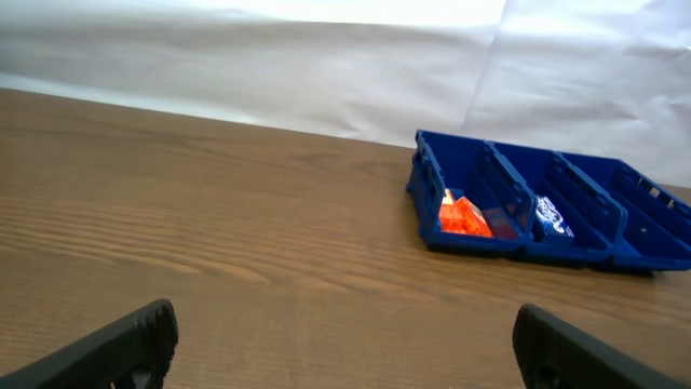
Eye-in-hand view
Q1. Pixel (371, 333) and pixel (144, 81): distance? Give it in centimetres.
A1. 53.7 cm

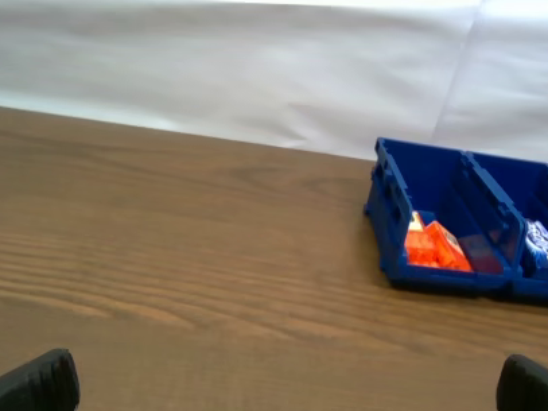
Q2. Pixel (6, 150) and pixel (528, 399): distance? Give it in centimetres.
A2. 56.0 cm

